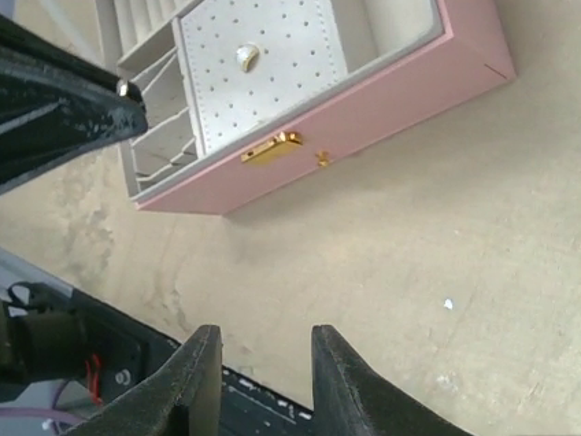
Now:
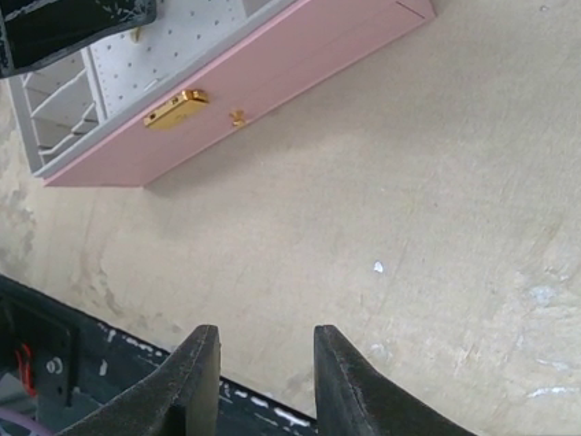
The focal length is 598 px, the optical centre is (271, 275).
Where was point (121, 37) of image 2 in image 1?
[224, 80]
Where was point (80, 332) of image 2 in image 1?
[149, 347]
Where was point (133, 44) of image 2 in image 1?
[236, 88]
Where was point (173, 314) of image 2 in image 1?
[243, 336]
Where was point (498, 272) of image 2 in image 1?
[565, 315]
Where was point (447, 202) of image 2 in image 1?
[519, 247]
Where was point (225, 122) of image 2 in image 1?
[310, 161]
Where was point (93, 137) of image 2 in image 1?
[192, 169]
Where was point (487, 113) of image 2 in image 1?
[562, 167]
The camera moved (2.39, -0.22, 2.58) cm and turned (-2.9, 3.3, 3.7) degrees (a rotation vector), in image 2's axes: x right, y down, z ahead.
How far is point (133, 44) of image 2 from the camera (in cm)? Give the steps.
Same point in image 1: (236, 88)
Lens distortion: small
Without the rotation = (236, 88) rotated by (2.9, -3.3, -3.7) degrees = (187, 57)
Shift in x = 187 - 133 = 54 px
Pixels from centre = 187 - 271 = -84 px
Depth = (focal length * move right - pixels from centre * move ahead) / shift = (598 * 2.39 - (-84) * 2.58) / 54 = (1429.22 - (-216.72)) / 54 = 1645.94 / 54 = 30.5 cm
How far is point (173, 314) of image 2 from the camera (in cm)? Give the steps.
Same point in image 1: (243, 336)
Lens distortion: small
Without the rotation = (243, 336) rotated by (2.9, -3.3, -3.7) degrees = (212, 309)
Shift in x = 212 - 173 = 39 px
Pixels from centre = 212 - 271 = -59 px
Depth = (focal length * move right - pixels from centre * move ahead) / shift = (598 * 2.39 - (-59) * 2.58) / 39 = (1429.22 - (-152.22)) / 39 = 1581.44 / 39 = 40.5 cm
